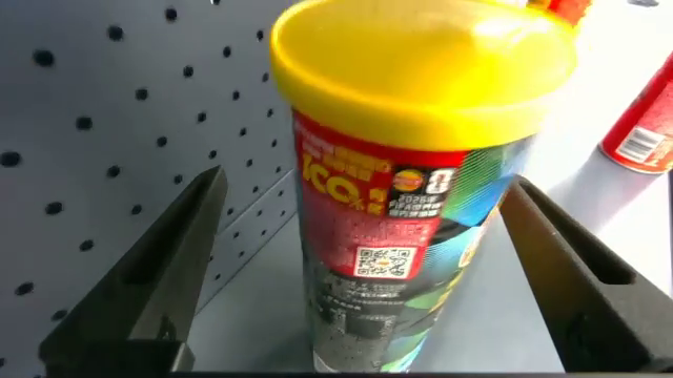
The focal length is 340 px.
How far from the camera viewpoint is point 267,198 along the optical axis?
27.2 centimetres

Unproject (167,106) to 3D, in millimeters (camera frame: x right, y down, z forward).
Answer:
(-79, -43, 161)

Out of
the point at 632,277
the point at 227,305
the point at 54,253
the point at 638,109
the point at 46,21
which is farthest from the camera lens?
the point at 638,109

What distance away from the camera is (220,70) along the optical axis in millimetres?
179

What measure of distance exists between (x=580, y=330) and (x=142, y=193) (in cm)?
18.1

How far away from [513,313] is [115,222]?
0.262 metres

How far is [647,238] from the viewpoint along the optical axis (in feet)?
0.976

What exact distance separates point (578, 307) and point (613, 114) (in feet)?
1.589

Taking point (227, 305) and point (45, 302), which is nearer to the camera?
point (45, 302)

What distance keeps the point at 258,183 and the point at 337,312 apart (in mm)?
154

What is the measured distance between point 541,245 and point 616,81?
570 millimetres

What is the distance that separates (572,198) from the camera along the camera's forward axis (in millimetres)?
334

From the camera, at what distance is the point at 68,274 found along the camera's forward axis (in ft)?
0.508

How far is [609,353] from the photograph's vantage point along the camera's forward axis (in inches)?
2.88

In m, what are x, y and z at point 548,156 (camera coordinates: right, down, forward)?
(0.238, -0.046, 0.383)

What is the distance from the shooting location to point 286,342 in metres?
0.234

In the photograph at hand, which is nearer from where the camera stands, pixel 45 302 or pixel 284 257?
pixel 45 302

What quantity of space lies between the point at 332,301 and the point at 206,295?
16.5 cm

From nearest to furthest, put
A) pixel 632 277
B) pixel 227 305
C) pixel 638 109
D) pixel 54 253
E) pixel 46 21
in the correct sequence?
pixel 632 277
pixel 46 21
pixel 54 253
pixel 227 305
pixel 638 109

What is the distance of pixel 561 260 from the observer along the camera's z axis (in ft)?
0.292

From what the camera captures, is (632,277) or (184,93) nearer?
(632,277)

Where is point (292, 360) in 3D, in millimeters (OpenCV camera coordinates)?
(-29, 108, 226)

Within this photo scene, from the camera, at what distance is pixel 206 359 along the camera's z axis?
0.227 meters
